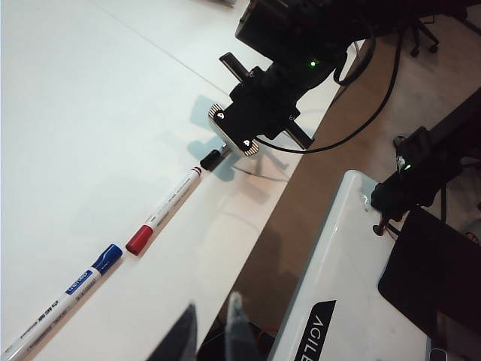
From the wrist camera, does the blue-capped marker at <54, 313> show up left or right of the gripper? Reply in plain English.
Answer: From the hand's current position, the blue-capped marker at <54, 313> is to the left.
Measure the sideways offset of the red marker at <155, 222> from the jaws. Reply in plain English.
Answer: Centering the tool tip on the red marker at <155, 222> calls for a sideways translation of 4.0 in to the left.
How far forward, along the gripper's axis, is the red marker at <155, 222> from the tips of the jaws? Reply in plain English.
Answer: The forward distance from the fingertips along the tool axis to the red marker at <155, 222> is 10.3 in.
Compared with the jaws, is the blue cap at <113, 253> on the left or the right? Reply in plain English.
Answer: The lateral correction needed for the blue cap at <113, 253> is to the left.
Still short of the blue cap at <113, 253> after the jaws advance 10 in straight ahead?
Answer: no
What is the depth gap between the gripper fingertips and the blue-capped marker at <54, 313>, along the approach direction only? Reply in plain English.
Answer: In the pointing direction, the distance still to close between the jaws and the blue-capped marker at <54, 313> is 5.8 in.
